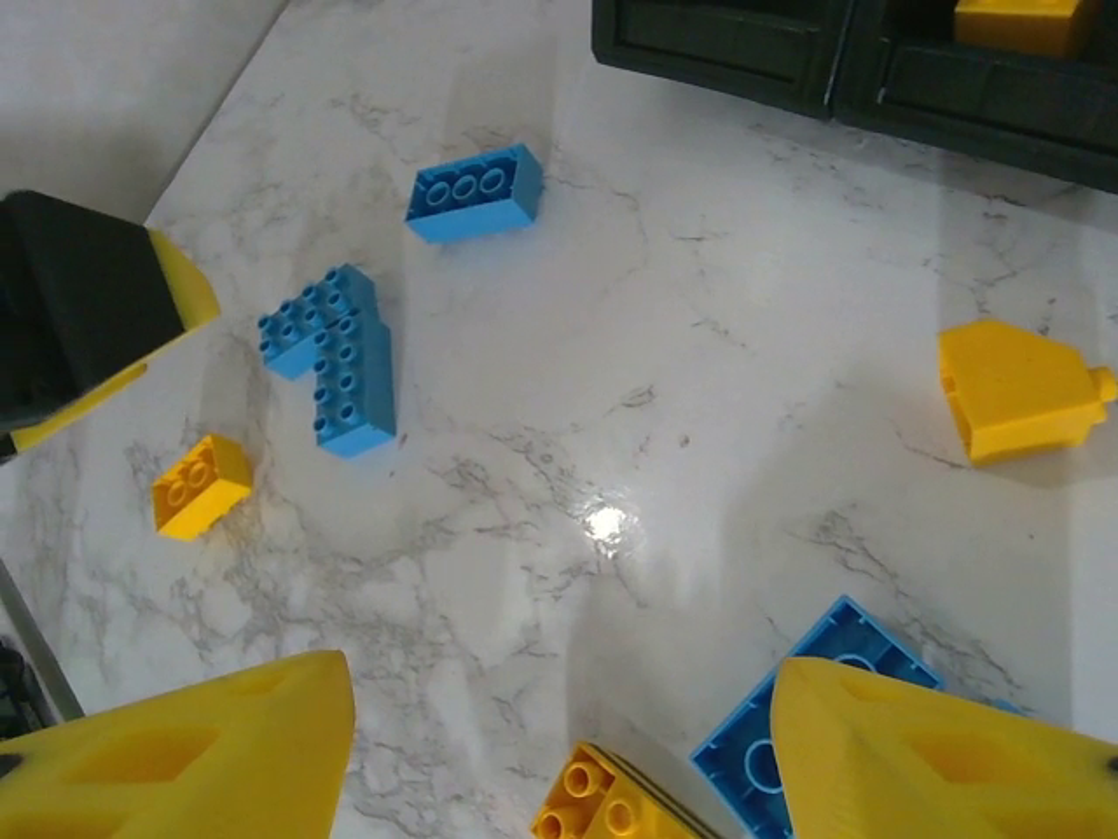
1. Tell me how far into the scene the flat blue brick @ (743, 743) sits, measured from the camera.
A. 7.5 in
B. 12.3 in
A
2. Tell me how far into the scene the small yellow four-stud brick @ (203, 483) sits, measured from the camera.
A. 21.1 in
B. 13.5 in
B
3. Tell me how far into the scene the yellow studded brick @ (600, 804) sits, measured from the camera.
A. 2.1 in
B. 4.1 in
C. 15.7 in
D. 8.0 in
D
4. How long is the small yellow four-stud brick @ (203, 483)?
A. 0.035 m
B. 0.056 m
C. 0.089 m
B
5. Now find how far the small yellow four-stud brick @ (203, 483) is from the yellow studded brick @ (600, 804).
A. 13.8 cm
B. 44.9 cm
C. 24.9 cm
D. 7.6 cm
C
